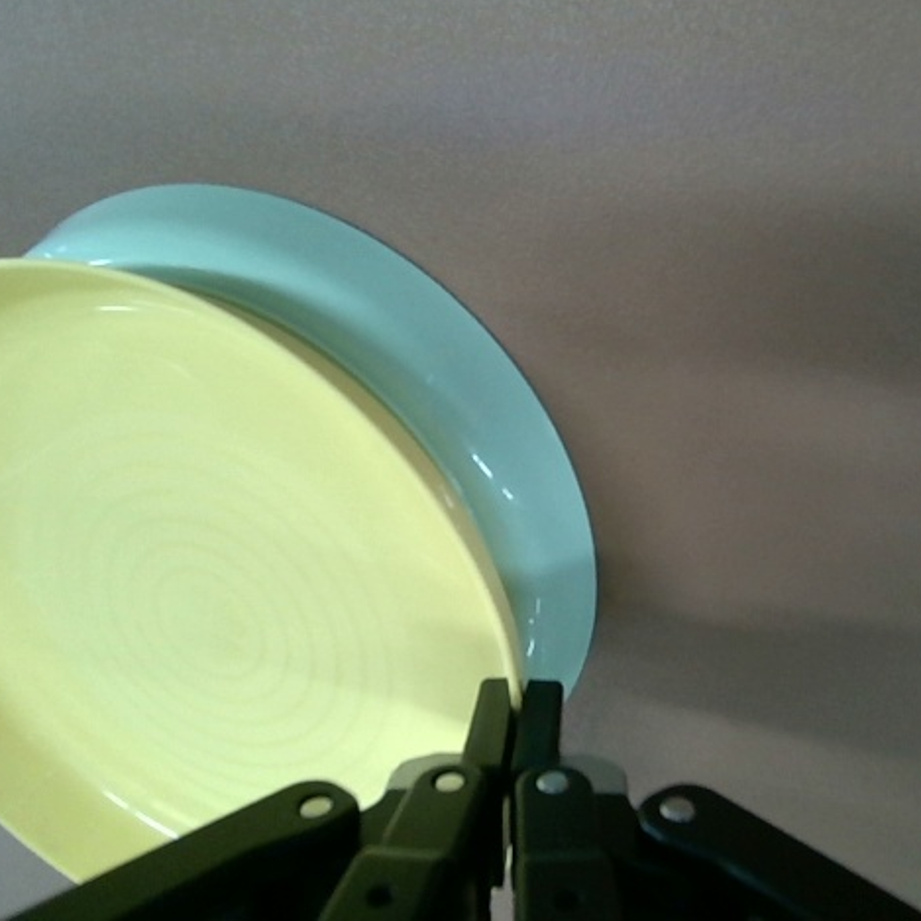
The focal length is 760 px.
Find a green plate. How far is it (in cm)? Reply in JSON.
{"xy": [472, 429], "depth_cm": 16.9}
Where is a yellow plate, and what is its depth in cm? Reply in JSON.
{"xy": [181, 588], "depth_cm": 19.8}
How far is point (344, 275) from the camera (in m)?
0.164
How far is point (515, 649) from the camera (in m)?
0.154
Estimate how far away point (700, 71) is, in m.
0.132
